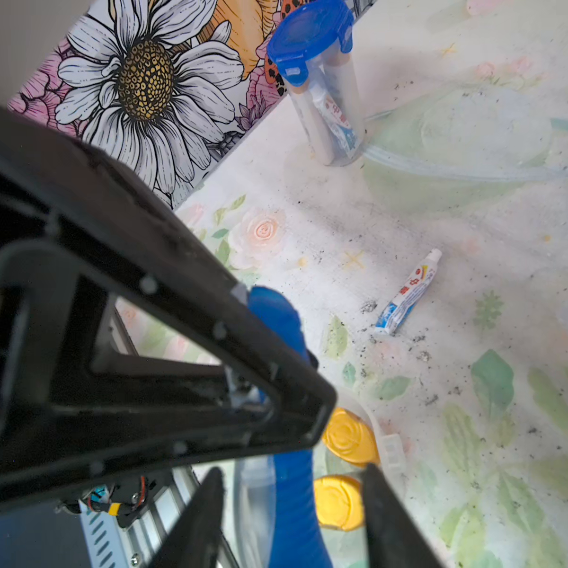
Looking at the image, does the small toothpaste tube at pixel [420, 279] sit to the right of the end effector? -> Yep.
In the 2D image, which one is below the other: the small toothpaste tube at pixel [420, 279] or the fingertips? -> The fingertips.
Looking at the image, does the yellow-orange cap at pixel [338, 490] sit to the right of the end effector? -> Yep.
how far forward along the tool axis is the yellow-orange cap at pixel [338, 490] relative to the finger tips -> 4.3 cm.
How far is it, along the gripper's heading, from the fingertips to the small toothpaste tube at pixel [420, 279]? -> 21.9 cm.
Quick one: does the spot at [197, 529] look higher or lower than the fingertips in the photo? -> Lower.
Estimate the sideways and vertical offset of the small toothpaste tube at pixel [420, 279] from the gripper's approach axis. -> Right 12.3 cm; down 3.5 cm.
